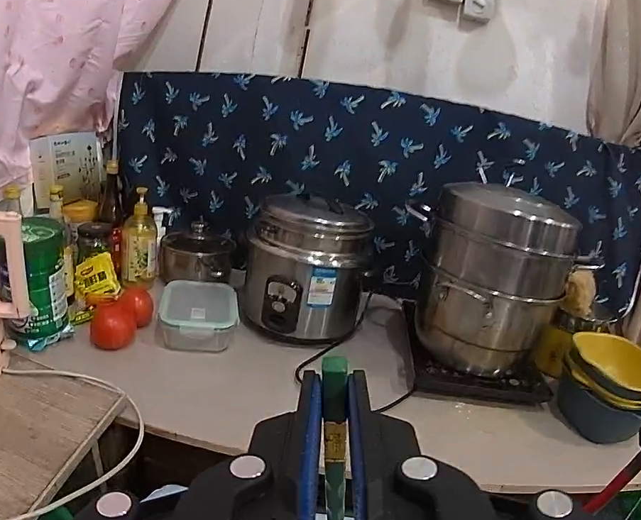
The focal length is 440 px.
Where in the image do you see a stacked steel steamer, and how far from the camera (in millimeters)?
(497, 280), 679 millimeters

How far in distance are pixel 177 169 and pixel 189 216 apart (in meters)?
0.130

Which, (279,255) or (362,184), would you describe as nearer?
(279,255)

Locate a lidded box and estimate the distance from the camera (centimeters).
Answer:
(199,316), 76.1 centimeters

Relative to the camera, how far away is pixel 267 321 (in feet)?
2.702

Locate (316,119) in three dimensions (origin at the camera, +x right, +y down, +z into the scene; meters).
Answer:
(-0.011, -0.331, 0.992)

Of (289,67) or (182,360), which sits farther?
(289,67)

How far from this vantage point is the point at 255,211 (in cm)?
109.6

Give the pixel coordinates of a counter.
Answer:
(220,383)

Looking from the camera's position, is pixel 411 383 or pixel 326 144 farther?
pixel 326 144

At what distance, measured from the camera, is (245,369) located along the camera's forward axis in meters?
0.740

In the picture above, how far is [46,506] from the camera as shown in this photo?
34.0cm

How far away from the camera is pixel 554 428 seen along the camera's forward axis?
2.224 feet

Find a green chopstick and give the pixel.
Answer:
(333, 489)

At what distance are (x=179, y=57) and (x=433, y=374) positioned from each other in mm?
1030

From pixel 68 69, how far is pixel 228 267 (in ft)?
1.978

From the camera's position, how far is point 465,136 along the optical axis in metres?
0.963

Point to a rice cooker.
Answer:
[309,269]

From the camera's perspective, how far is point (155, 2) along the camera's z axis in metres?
0.921

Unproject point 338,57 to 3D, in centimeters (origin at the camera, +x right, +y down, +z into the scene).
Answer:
(4.3, -52.9, 105.0)

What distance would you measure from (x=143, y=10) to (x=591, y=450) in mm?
1370

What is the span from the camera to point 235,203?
1.107m
